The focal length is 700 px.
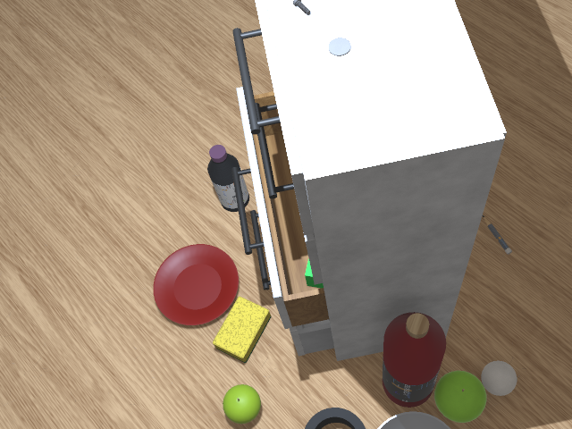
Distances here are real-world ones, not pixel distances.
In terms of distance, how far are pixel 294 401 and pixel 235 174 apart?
406 mm

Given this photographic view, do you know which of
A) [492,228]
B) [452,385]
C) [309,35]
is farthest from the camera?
[492,228]

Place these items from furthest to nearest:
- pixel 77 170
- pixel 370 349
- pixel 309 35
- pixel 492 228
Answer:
pixel 77 170
pixel 492 228
pixel 370 349
pixel 309 35

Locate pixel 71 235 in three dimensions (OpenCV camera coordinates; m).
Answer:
(-0.432, 0.042, 1.411)

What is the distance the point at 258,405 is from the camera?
3.851ft

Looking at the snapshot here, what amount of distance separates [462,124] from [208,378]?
74.8cm

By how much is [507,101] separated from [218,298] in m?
0.714

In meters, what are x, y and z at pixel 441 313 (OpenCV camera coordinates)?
(0.245, 0.155, 1.099)

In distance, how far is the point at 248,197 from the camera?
1388 mm

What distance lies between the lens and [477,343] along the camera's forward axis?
121.9 cm

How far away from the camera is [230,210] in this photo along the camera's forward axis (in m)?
1.390

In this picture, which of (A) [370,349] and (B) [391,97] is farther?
(A) [370,349]

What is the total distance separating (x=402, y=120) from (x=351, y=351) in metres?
0.605

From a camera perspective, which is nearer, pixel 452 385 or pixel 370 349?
pixel 452 385

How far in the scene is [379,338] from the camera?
1158 millimetres

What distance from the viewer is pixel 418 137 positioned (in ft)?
2.224

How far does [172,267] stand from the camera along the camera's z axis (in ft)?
4.395

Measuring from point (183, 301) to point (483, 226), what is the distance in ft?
1.908

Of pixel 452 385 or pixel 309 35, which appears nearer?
pixel 309 35

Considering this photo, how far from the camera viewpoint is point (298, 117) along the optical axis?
0.705m

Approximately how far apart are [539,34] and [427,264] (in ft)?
2.735

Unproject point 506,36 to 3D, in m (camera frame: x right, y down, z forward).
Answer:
(0.478, -0.387, 1.517)

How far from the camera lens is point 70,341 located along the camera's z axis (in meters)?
1.306
